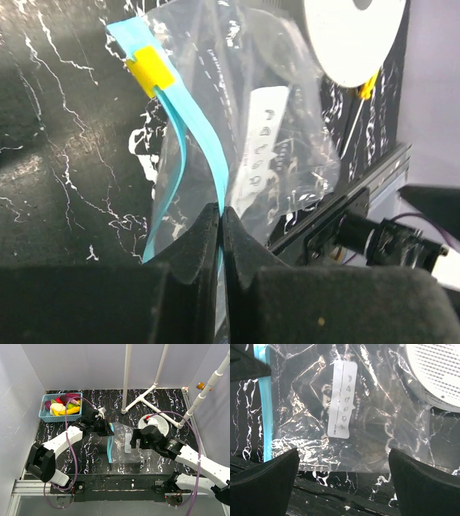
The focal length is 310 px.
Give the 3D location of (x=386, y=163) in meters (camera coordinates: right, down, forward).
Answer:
(0.315, -0.016, 0.625)

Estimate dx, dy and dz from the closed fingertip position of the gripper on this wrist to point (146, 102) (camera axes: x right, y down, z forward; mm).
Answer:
(-62, -74, 98)

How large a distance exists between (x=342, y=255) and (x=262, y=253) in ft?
1.744

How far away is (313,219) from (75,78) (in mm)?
385

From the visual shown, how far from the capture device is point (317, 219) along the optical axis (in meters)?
0.486

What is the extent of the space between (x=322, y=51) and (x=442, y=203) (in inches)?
6.39

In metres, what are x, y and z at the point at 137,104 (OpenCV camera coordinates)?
(-0.073, -0.052, 0.242)

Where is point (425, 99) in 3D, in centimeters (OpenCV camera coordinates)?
(39.1, -14.4, 62.2)

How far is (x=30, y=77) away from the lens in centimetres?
19.0

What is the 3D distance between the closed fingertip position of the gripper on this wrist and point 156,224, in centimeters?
14.0

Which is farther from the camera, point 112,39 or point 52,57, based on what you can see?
point 112,39

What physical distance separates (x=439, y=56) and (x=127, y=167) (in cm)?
60.7

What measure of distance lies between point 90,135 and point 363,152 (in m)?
0.462

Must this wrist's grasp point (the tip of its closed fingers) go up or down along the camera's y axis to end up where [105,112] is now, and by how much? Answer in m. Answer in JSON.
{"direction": "up", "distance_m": 0.063}

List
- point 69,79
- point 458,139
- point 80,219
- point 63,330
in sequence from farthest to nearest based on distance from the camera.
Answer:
point 458,139 → point 80,219 → point 69,79 → point 63,330

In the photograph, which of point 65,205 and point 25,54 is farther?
point 65,205

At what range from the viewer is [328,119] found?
0.438 metres

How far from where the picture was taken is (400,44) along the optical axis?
1.762ft

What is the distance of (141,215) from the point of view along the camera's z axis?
10.62 inches

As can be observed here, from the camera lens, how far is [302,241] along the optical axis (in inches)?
18.39

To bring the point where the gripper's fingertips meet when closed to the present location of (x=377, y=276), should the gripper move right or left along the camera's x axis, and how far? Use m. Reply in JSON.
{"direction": "right", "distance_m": 0.021}

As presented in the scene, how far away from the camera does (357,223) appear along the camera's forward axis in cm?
50.7

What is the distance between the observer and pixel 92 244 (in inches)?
9.66

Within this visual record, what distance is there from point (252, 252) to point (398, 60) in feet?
1.918

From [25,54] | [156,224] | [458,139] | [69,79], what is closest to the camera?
[25,54]

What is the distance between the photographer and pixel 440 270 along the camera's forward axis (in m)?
0.420

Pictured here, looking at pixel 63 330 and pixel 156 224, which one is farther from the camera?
pixel 156 224
